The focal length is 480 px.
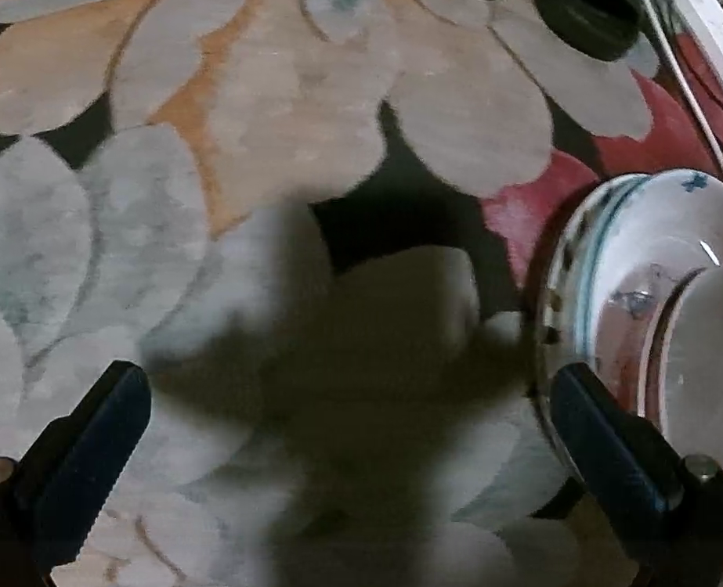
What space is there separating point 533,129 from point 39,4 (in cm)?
31.1

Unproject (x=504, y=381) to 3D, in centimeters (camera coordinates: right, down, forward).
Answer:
(7.2, 4.6, 23.6)

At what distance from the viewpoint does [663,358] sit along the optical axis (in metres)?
0.156

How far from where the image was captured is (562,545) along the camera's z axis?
0.751 feet

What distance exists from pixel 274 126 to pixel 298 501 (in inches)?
7.00

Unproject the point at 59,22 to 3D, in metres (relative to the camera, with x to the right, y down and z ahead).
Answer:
(-0.172, -0.147, 0.201)

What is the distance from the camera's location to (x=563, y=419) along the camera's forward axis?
10.5 centimetres

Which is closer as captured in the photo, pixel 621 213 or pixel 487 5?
pixel 621 213

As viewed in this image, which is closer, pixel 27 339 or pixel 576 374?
pixel 576 374

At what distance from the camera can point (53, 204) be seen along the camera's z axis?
19.1 cm

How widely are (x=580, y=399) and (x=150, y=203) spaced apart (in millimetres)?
191

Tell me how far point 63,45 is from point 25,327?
15.2cm

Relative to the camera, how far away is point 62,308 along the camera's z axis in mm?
186

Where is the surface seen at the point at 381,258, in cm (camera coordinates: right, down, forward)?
(0.9, -1.6, 22.9)

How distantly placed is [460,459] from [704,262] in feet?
0.627

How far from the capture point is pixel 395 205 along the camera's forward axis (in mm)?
235

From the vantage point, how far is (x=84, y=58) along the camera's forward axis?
0.666 ft

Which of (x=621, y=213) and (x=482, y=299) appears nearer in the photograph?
(x=621, y=213)

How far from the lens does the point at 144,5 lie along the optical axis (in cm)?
21.6

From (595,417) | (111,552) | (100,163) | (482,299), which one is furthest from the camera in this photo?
(482,299)

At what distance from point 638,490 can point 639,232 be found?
20.2cm

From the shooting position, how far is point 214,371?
0.201m

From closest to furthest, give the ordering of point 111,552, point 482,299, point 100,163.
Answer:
point 111,552
point 100,163
point 482,299
